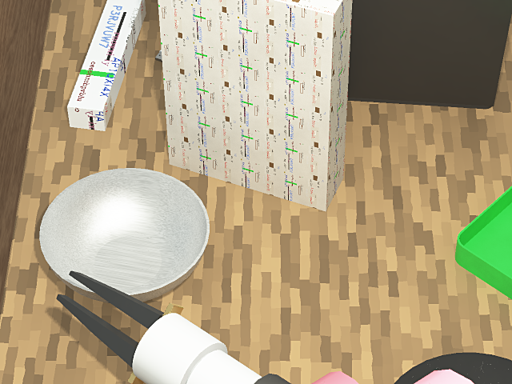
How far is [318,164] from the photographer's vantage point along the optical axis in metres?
1.710

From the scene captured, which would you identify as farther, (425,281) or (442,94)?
(442,94)

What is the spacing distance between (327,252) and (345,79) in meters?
0.196

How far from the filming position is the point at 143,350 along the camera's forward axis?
1463mm

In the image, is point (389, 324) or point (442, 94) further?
point (442, 94)

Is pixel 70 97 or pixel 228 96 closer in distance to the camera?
pixel 228 96

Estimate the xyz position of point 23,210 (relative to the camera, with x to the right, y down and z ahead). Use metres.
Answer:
(-0.265, 0.021, 1.767)

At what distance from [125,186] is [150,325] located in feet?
0.940

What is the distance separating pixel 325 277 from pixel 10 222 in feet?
3.826

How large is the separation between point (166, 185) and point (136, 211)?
0.048m

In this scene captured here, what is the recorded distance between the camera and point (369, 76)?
1832 mm

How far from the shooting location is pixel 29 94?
2966 millimetres

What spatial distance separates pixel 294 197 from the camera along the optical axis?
1.764 meters

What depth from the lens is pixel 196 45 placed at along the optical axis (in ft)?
5.428

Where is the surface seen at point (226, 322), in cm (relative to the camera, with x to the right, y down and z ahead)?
(-3.1, 14.0, 165.4)

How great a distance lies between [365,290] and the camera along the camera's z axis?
66.23 inches

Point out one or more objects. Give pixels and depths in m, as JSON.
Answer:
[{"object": "box", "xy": [106, 64], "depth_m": 1.880}]

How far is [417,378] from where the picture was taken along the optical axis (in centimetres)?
158.6
